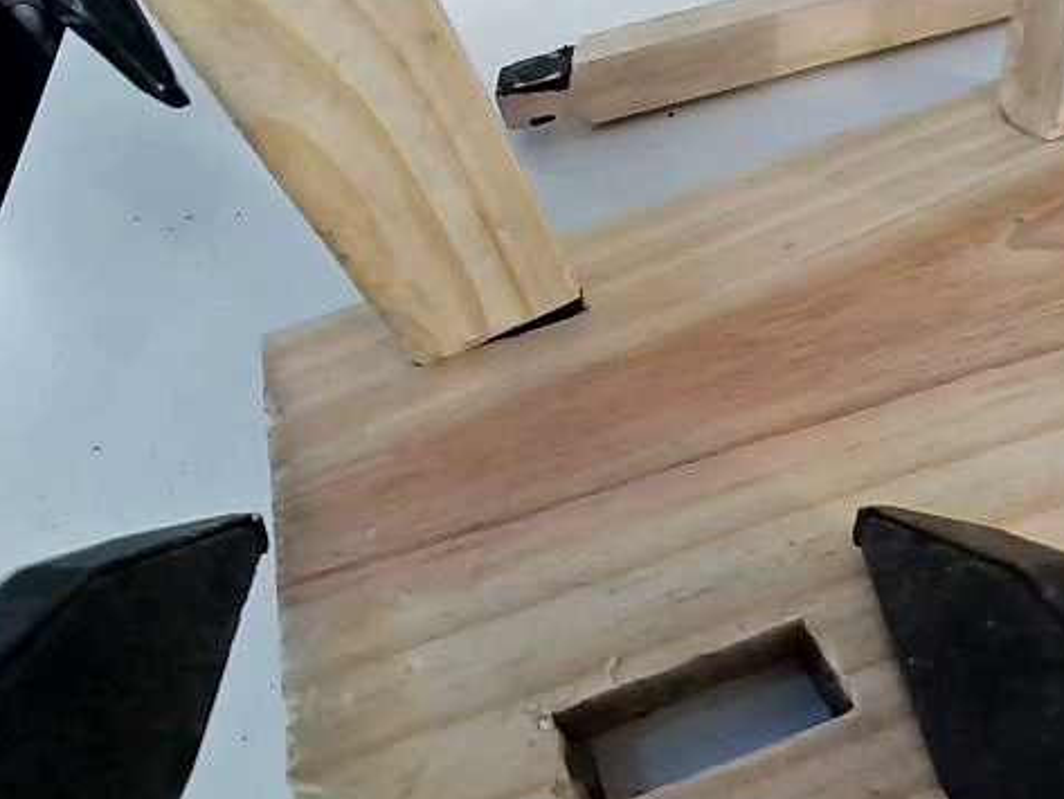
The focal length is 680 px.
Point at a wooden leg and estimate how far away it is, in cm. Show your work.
Position in the image: (311, 21)
Endpoints: (264, 161), (449, 25)
Apparent size = √((449 − 264)² + (161 − 25)²) = 230 px
Physical size ≈ 3.8 cm
Distance = focal length × physical size / apparent size = 680 × 3.8 / 230 = 11.2 cm
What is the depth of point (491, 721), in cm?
9.4
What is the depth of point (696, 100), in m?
0.230
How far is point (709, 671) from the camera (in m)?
0.098
